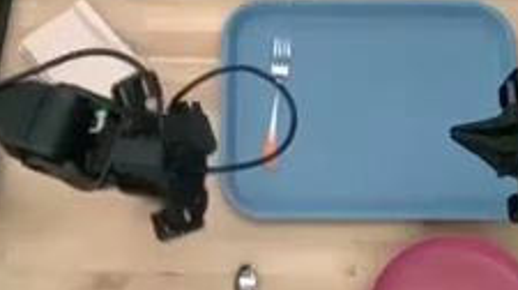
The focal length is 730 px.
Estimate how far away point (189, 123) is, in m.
0.74
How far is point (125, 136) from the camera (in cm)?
66.9
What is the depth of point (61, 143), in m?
0.62
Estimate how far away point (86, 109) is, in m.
0.65
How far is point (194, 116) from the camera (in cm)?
74.2
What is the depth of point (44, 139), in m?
0.62
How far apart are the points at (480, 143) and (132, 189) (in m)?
0.41
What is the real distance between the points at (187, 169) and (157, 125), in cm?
9.8
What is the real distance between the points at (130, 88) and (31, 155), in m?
0.19
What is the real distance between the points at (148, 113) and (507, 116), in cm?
41.6
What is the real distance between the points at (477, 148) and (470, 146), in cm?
0.8
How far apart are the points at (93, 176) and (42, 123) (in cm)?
6.6
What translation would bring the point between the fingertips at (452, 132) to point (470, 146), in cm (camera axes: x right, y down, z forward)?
2.1, 1.6, -0.4
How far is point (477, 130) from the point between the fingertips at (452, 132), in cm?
3.0
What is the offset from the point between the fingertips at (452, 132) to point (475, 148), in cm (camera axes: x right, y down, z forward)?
2.6, 1.9, -0.4
